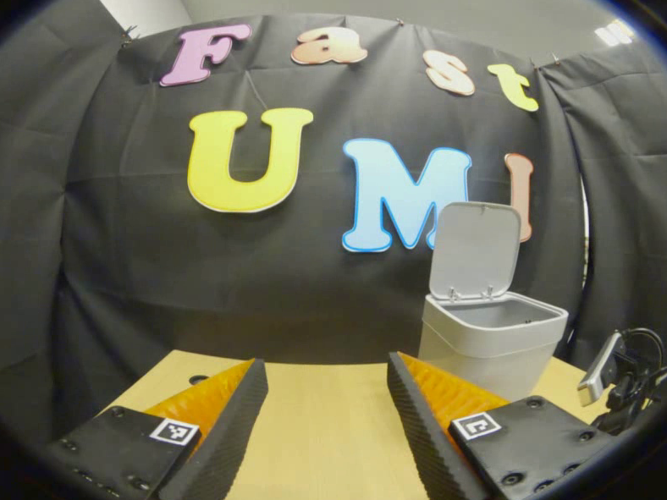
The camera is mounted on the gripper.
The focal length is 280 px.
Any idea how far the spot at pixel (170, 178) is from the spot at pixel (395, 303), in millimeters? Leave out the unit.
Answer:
763
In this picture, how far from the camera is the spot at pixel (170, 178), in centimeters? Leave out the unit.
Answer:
64.7
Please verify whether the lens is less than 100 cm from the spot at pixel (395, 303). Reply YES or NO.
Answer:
YES
